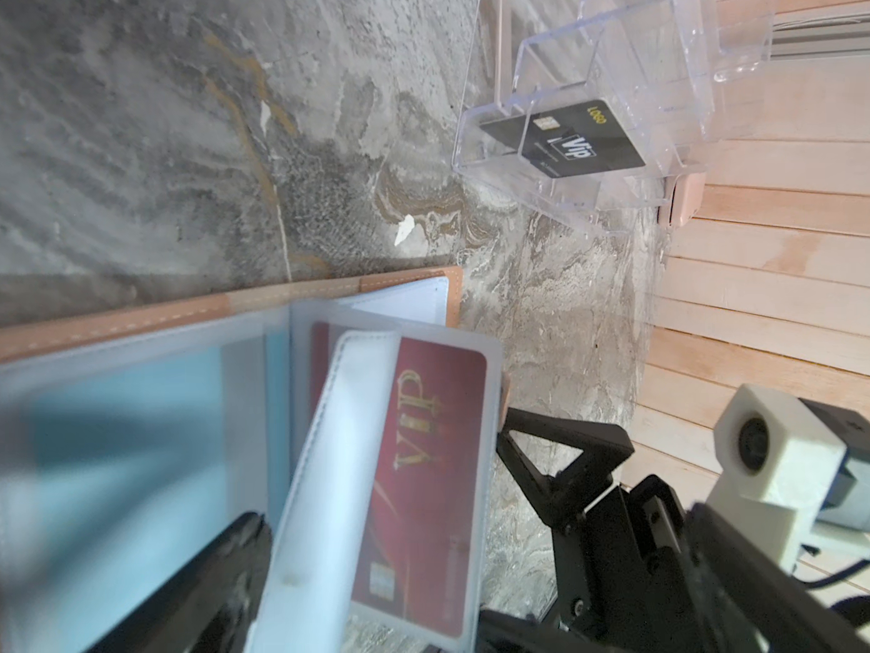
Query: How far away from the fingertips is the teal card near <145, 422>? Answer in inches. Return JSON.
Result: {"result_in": 3.1}
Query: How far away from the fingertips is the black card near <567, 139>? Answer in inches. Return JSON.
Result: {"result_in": 6.0}
